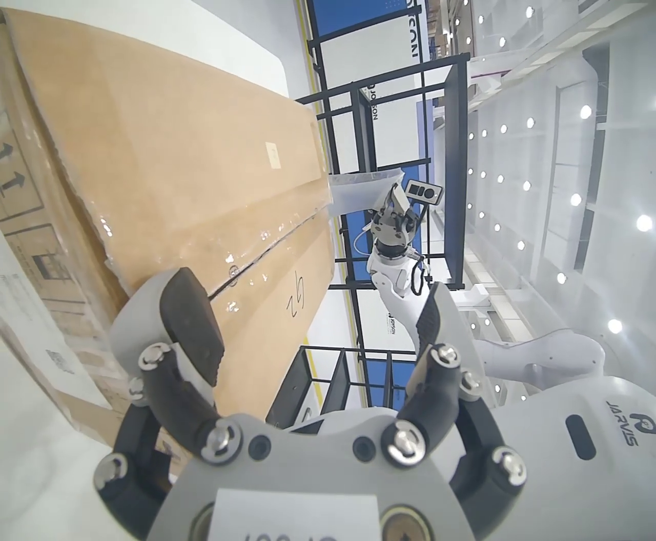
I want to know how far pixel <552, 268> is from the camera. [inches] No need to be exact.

Around 166 inches.

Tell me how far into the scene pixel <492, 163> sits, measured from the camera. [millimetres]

Around 4700 millimetres.

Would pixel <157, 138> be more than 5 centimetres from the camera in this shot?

Yes.

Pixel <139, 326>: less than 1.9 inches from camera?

No.

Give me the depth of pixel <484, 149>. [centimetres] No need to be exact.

Around 475 centimetres.

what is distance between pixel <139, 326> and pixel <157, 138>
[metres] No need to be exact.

Around 0.09 metres.

